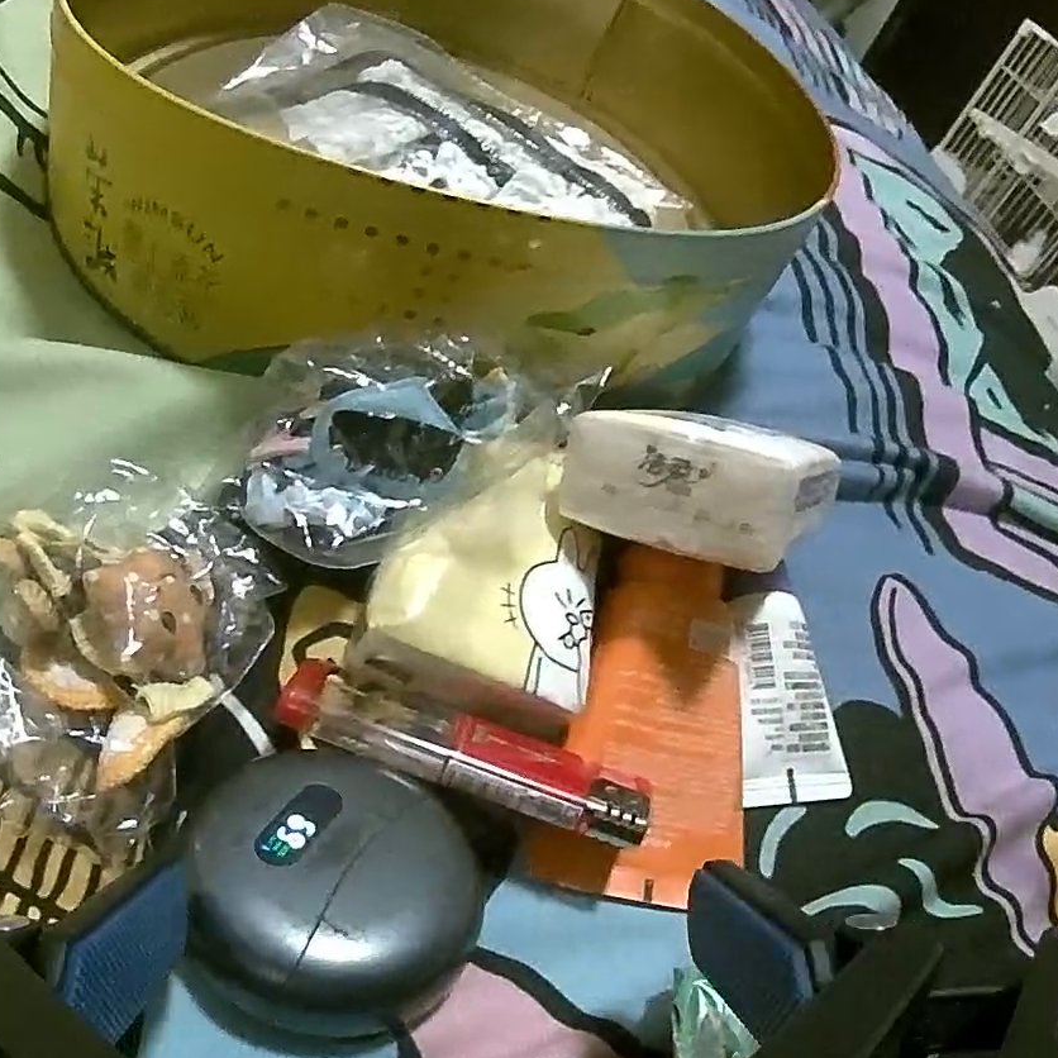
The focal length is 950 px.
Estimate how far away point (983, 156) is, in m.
1.579
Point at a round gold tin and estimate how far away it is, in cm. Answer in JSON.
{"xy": [438, 266], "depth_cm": 20.7}
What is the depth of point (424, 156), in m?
0.313
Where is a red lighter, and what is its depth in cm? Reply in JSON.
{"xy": [470, 759], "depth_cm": 19.6}
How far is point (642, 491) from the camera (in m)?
0.212
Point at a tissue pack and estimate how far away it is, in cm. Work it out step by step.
Position in the image: (697, 487)
Edge pixels: (677, 555), (712, 416)
Size in pixels = √((712 - 677)² + (555 - 416)²) = 143 px
Actual size ≈ 3.3 cm
Distance from the camera = focal length × actual size / size in pixels = 950 × 3.3 / 143 = 21.9 cm
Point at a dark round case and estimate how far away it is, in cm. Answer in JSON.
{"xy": [330, 911], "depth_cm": 16.5}
